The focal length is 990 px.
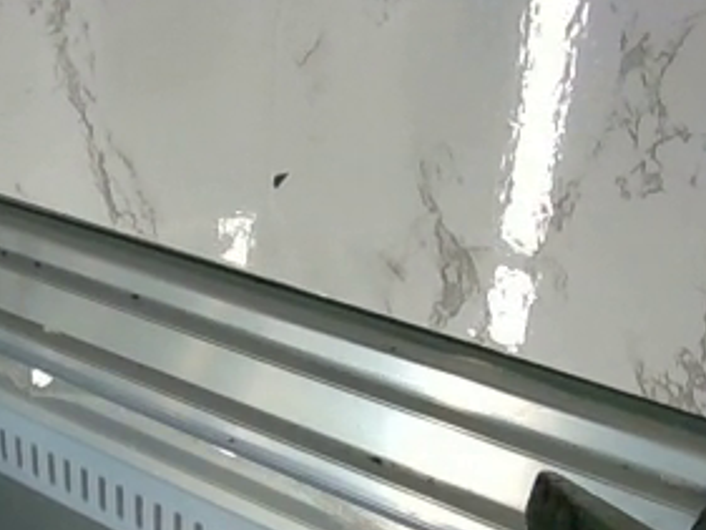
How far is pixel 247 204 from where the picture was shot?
0.34 m

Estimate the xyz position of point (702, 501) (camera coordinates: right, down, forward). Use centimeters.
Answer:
(9.9, 6.7, 28.3)

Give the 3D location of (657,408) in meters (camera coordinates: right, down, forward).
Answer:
(0.088, 0.042, 0.292)

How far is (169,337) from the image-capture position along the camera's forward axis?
1.234 feet

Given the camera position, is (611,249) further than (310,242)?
No

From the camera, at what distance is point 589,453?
0.981ft

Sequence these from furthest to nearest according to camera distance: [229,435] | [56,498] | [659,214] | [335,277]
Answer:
1. [56,498]
2. [229,435]
3. [335,277]
4. [659,214]

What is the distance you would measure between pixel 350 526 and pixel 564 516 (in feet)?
0.76

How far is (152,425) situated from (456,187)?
0.17 m

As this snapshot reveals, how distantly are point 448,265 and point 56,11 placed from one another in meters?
0.18

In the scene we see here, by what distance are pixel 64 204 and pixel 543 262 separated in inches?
7.86

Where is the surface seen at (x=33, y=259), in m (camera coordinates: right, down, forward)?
(-0.139, -0.002, 0.419)

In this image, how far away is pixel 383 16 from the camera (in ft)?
0.98

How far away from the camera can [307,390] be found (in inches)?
13.67

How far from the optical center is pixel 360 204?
319 millimetres

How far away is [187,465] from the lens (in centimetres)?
38.9

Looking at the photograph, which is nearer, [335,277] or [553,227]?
[553,227]

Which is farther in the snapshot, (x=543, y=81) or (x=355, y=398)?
(x=355, y=398)

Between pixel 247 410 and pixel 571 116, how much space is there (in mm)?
163

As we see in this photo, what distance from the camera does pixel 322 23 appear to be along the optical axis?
12.16 inches

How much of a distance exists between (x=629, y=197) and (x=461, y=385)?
0.08m

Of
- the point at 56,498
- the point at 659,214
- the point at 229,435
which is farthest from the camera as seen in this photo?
the point at 56,498

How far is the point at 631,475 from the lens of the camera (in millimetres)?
294
